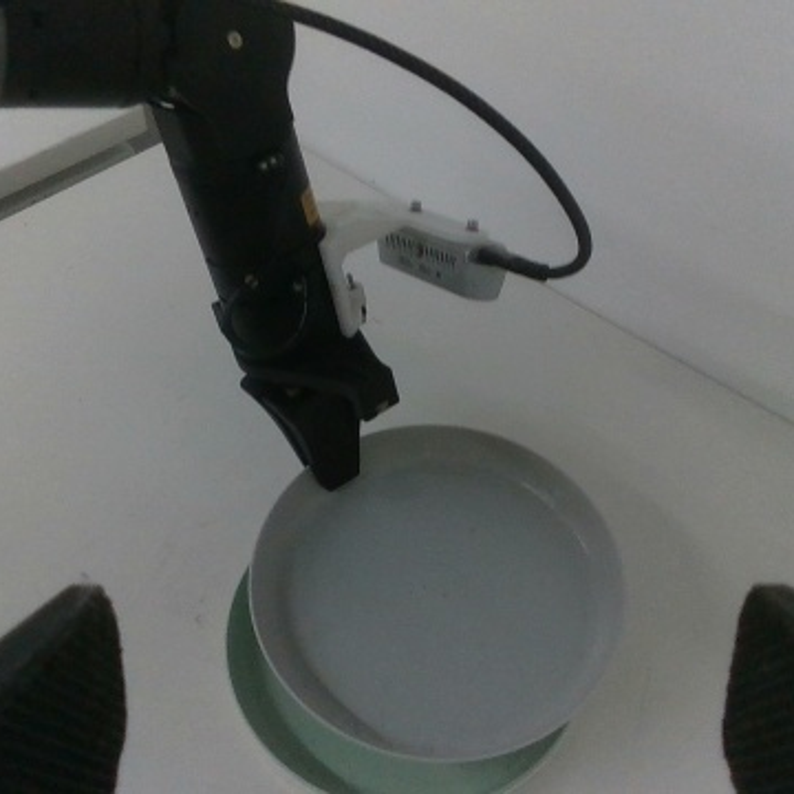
[request] The green bowl at (327, 759) closer than 0.2 m to the fingertips? Yes or no?
[reply] No
